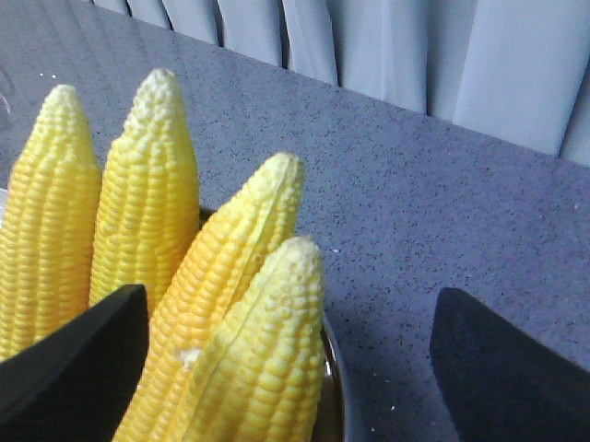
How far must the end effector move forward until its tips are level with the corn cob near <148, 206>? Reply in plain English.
Close to 73 mm.
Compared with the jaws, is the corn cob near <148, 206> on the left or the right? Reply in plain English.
My answer: left.
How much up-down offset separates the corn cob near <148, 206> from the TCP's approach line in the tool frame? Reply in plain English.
Offset is 4 mm up.
